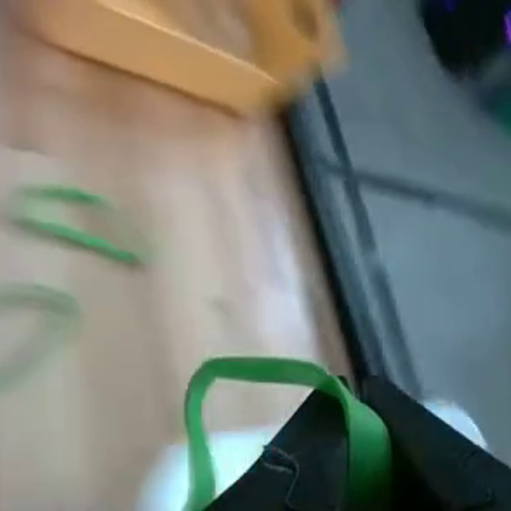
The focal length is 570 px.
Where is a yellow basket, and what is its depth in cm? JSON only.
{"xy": [132, 33], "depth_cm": 33.5}
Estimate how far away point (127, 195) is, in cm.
33.1
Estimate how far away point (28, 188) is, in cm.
29.4
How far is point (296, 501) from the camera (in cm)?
6.1
